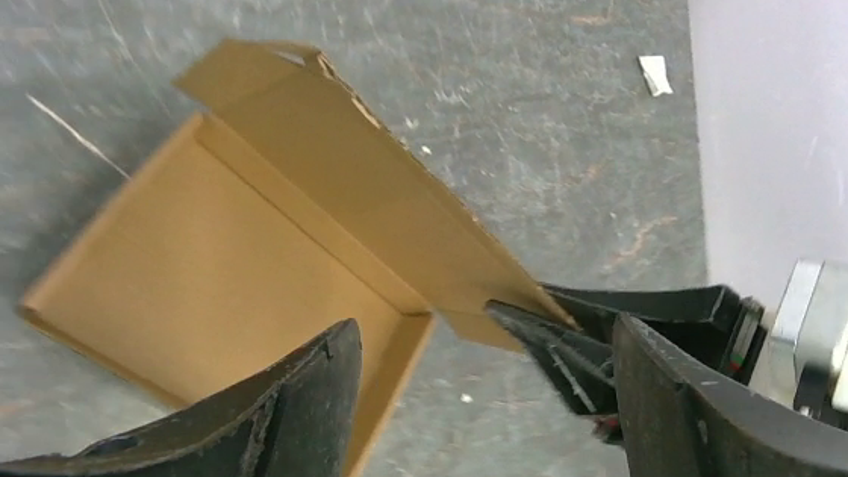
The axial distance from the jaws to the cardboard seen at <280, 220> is 18.3 centimeters.
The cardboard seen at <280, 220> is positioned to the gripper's left.
